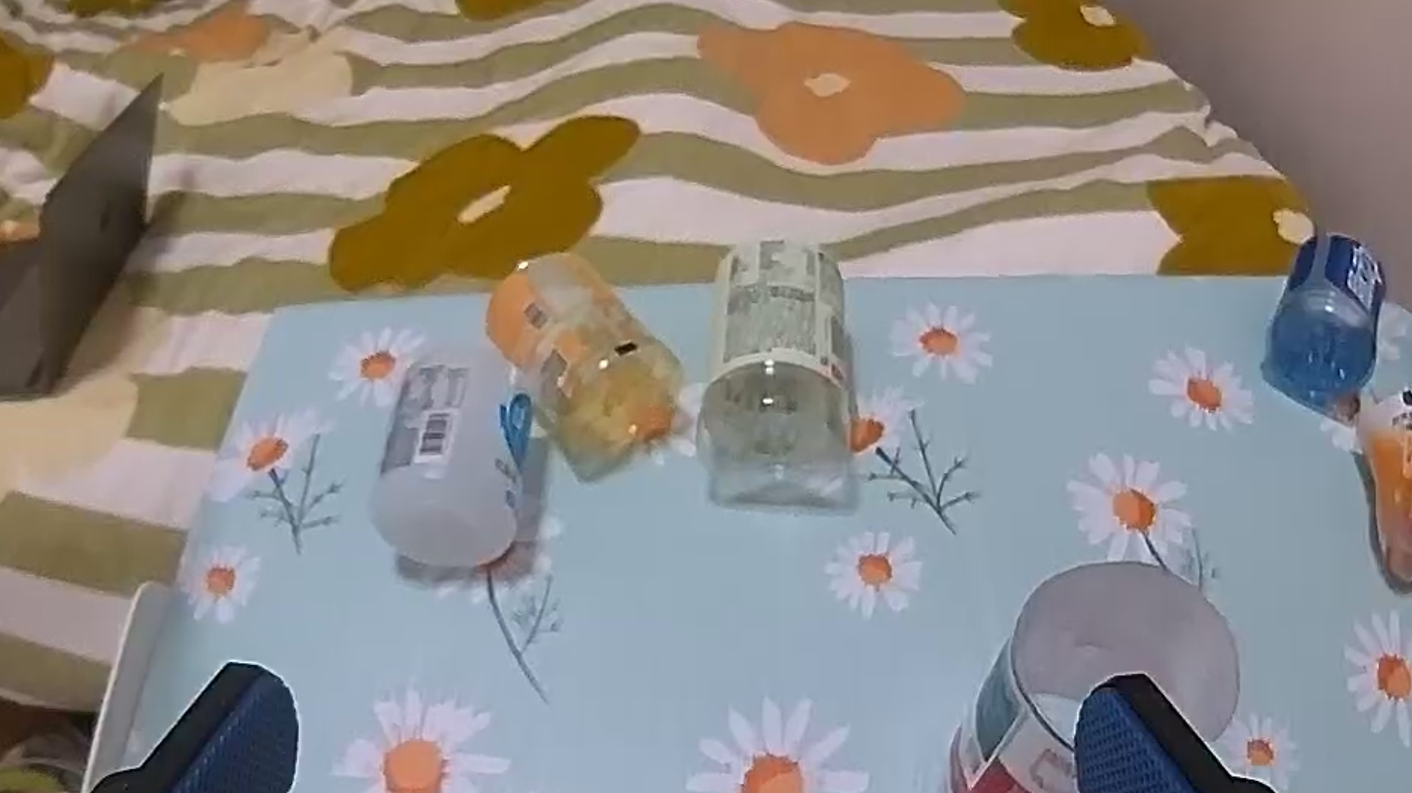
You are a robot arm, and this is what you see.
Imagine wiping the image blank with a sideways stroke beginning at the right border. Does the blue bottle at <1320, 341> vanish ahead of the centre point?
yes

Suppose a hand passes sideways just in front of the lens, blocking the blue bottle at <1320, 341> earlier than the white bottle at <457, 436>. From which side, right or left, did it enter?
right

